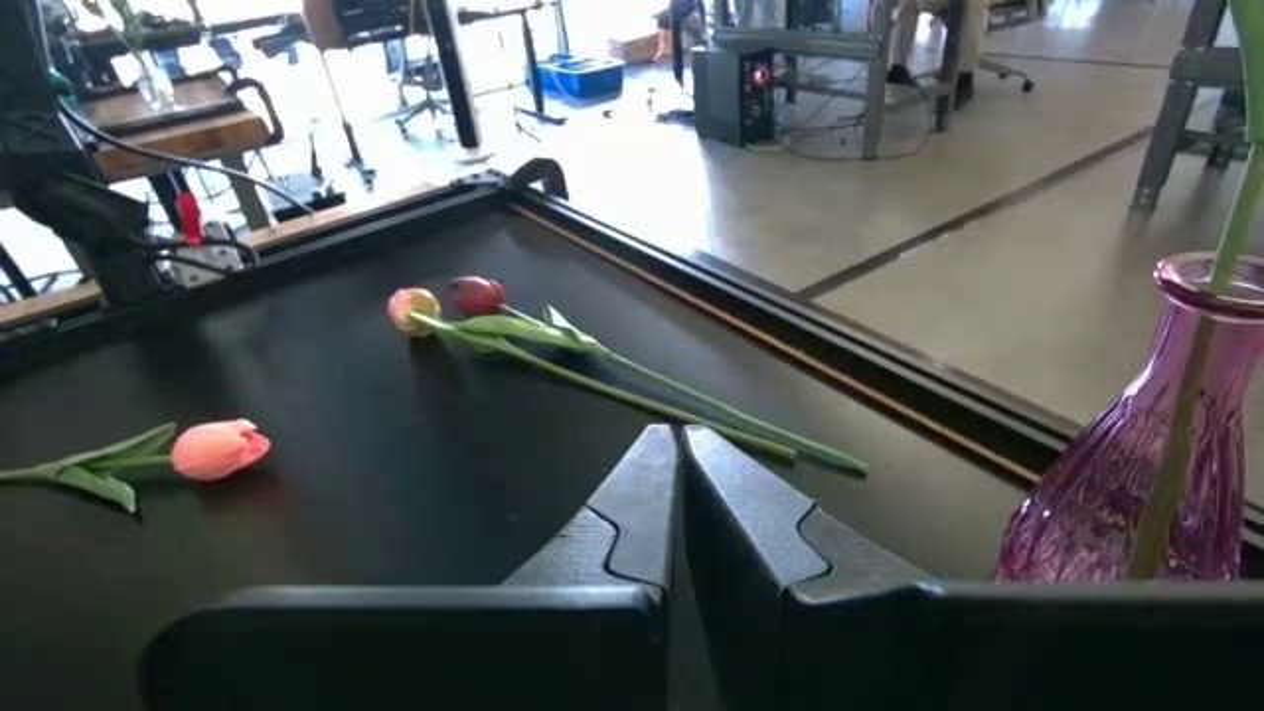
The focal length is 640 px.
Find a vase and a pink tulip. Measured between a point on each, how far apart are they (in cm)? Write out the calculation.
Vase: pixel (1073, 524), depth ≈ 21.7 cm
Pink tulip: pixel (218, 447), depth ≈ 36.0 cm
Offset across the image ≈ 38.4 cm
Depth offset = 36.0 - 21.7 = 14.3 cm
Straight-line distance = sqrt(offset across the image^2 + depth offset^2) = sqrt(38.4^2 + 14.3^2) = 41.0 cm
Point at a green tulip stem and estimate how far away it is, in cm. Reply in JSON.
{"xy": [1152, 536], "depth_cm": 19.6}
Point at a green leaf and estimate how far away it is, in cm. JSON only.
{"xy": [72, 476], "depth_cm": 37.8}
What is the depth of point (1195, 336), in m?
0.176
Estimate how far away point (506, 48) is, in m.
4.510
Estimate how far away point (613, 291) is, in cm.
52.3
